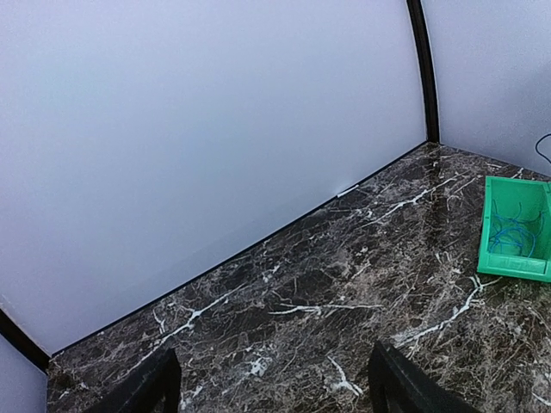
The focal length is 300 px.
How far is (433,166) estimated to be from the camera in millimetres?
638

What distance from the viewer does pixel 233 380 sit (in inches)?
13.68

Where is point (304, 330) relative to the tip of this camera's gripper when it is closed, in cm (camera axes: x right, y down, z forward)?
(4.8, 11.9, 29.6)

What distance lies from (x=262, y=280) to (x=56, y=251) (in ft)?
1.251

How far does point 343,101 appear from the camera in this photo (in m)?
0.618

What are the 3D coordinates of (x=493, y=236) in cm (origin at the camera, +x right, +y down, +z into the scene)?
(37.9, 4.8, 39.6)

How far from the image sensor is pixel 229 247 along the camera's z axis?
0.604 meters

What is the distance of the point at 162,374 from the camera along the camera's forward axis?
0.075 metres

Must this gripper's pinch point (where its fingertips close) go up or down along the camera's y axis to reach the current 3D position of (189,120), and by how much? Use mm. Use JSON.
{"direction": "up", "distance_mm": 204}

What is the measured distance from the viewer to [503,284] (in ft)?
1.060

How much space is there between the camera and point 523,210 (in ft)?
1.265

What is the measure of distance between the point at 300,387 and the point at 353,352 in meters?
0.081

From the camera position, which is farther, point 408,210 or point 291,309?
point 408,210

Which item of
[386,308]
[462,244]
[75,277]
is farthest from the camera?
[75,277]

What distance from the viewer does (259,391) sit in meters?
0.325

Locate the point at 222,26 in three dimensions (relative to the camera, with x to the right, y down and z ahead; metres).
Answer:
(-0.081, -0.319, 0.449)

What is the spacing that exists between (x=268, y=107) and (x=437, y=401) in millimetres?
545

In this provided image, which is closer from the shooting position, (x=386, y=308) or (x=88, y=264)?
(x=386, y=308)

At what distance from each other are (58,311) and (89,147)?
0.336 metres

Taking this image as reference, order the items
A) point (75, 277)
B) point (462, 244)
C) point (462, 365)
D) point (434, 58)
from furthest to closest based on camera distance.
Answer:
point (434, 58) → point (75, 277) → point (462, 244) → point (462, 365)

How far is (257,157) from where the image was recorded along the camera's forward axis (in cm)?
56.8

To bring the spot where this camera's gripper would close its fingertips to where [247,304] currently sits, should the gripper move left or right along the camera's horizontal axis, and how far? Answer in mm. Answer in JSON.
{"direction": "left", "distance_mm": 37}

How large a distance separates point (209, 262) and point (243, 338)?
0.221 meters

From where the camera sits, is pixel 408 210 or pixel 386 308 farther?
pixel 408 210

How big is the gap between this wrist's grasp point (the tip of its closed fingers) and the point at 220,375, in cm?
32.7

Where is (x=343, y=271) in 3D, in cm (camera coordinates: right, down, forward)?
(12.1, 10.4, 46.3)

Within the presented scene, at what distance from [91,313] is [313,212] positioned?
0.517 m
